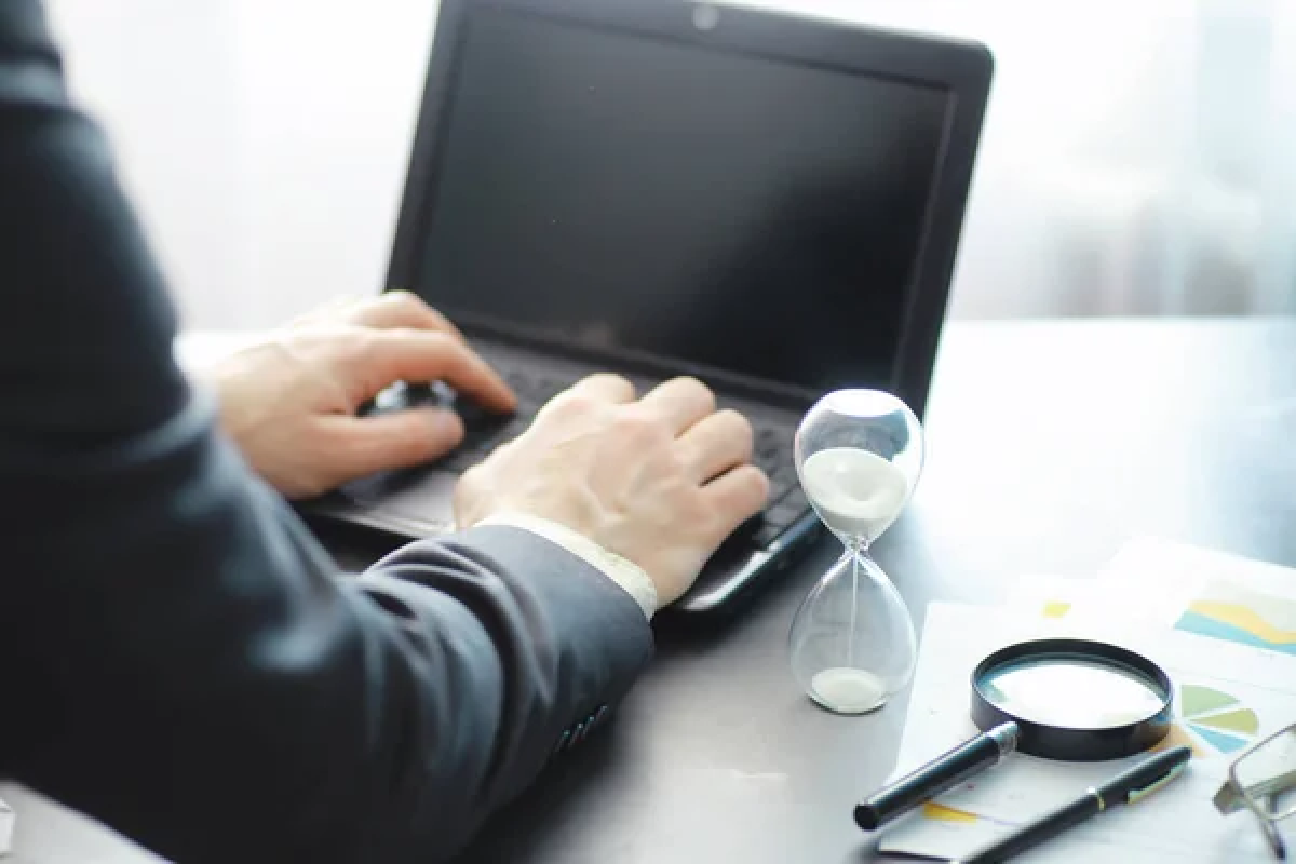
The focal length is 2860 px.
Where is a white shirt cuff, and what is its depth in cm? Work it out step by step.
Position in the image: (588, 556)
Edge pixels: (495, 515), (655, 595)
Apparent size = √((655 − 495)² + (595 − 515)²) = 179 px
True size ≈ 7.6 cm
Distance = focal length × true size ÷ apparent size = 2860 × 7.6 ÷ 179 = 121.4 cm
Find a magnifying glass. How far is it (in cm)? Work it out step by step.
Position in the image: (1044, 716)
Edge pixels: (856, 806), (1161, 668)
Apparent size = √((1161 − 856)² + (806 − 668)²) = 335 px
True size ≈ 14.0 cm
Distance = focal length × true size ÷ apparent size = 2860 × 14.0 ÷ 335 = 119.5 cm
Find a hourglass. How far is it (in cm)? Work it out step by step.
Position in the image: (854, 588)
Edge pixels: (849, 713), (862, 389)
Apparent size = √((862 − 849)² + (713 − 389)²) = 324 px
True size ≈ 13.8 cm
Distance = focal length × true size ÷ apparent size = 2860 × 13.8 ÷ 324 = 121.8 cm
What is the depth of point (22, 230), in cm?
91.8
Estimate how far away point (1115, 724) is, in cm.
117.2
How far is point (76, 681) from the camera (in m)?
0.950
